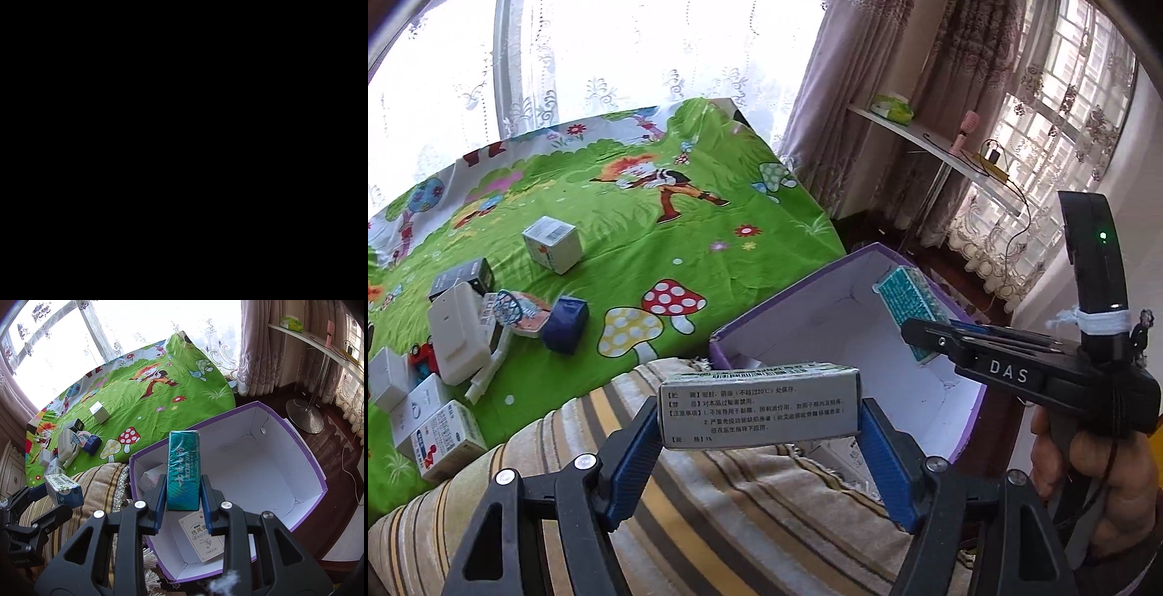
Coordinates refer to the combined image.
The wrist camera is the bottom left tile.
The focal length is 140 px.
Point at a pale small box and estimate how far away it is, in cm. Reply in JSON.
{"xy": [151, 479], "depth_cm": 23.5}
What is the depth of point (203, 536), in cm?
20.5
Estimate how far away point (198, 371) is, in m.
0.371
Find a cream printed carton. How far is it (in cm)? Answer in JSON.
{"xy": [201, 538], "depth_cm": 20.3}
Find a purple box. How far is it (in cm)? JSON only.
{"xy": [303, 446], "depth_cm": 19.0}
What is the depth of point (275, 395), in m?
1.077
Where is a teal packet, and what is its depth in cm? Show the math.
Pixel: (183, 470)
Endpoints: (167, 470), (200, 471)
Apparent span = √((200 - 167)² + (471 - 470)²) = 33 px
True span ≈ 2.6 cm
Depth = focal length × true span / apparent span = 140 × 2.6 / 33 = 11.0 cm
